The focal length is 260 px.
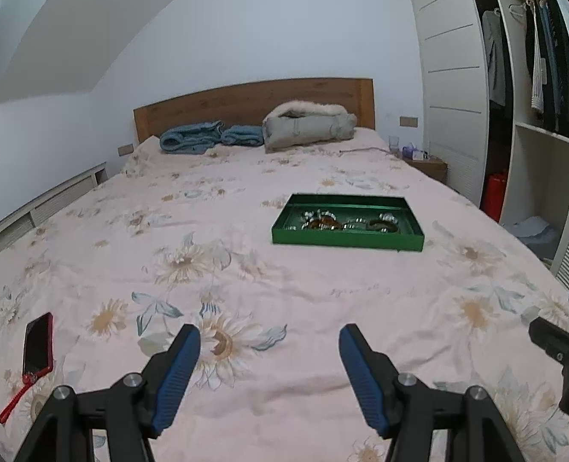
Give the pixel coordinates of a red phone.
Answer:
[37,348]

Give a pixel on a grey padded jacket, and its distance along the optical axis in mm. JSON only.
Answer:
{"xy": [308, 129], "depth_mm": 1408}

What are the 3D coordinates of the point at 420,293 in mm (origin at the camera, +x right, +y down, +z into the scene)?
(208, 90, 352)

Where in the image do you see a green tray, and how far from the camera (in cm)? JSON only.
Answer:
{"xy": [346, 240], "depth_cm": 48.6}

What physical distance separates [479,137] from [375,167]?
868 millimetres

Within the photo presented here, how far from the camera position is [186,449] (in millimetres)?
173

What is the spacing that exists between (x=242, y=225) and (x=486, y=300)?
0.52 meters

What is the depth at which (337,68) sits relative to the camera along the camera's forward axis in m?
1.68

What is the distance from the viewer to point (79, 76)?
1361 millimetres

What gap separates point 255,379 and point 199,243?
354 millimetres

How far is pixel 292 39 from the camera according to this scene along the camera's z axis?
1.59 metres

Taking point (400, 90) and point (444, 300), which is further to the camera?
point (400, 90)

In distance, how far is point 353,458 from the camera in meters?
0.16

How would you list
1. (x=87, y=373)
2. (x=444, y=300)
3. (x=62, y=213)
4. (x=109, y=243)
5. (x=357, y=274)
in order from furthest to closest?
(x=62, y=213) > (x=109, y=243) > (x=357, y=274) > (x=444, y=300) > (x=87, y=373)

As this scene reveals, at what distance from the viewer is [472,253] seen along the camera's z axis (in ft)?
1.39

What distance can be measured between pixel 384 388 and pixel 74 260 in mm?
738

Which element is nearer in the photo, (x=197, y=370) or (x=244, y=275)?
(x=197, y=370)

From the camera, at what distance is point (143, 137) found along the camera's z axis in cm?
185.1

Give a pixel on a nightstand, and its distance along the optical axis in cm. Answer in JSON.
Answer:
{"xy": [427, 167], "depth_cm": 160.4}

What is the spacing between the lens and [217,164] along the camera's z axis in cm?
136.6

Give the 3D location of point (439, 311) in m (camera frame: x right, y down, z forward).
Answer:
(0.223, 0.107, 0.314)
